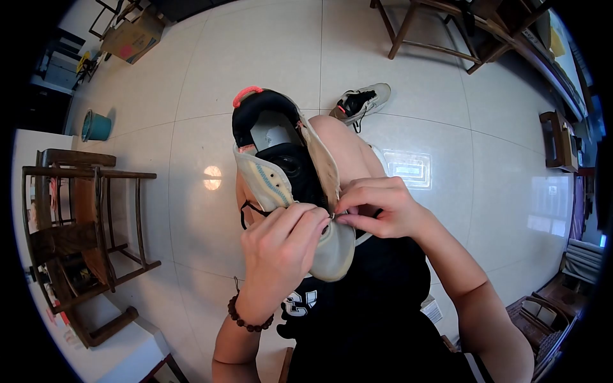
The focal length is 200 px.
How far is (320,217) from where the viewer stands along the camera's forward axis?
8.71 inches

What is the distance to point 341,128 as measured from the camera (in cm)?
33.2

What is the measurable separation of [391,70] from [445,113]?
0.335 metres

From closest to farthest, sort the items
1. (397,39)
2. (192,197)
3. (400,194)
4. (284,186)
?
(400,194) < (284,186) < (397,39) < (192,197)

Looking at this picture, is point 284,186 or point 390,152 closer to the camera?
point 284,186

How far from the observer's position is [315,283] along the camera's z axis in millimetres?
357

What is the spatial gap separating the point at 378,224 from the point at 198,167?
2.921 ft

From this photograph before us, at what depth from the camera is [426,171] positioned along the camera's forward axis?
0.762 metres

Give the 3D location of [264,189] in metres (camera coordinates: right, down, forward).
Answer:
(-0.057, 0.003, 0.233)

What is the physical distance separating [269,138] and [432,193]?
0.785 m

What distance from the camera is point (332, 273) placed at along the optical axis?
28.1 cm

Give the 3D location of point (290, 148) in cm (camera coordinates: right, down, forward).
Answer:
(-2.5, -4.6, 22.9)

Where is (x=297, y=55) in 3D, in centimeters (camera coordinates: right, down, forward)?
(-6.8, -63.4, 79.0)

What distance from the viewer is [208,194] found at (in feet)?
2.738

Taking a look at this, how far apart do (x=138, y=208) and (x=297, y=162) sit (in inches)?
40.22

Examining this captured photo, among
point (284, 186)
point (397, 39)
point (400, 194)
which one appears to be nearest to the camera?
point (400, 194)

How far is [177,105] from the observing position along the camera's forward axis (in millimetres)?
841

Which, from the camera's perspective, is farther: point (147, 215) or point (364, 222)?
point (147, 215)

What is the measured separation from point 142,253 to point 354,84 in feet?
4.547

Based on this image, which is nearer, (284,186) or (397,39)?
(284,186)

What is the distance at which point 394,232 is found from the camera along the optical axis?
242 mm

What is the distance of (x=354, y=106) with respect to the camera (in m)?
0.711

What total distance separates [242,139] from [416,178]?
77.5 cm
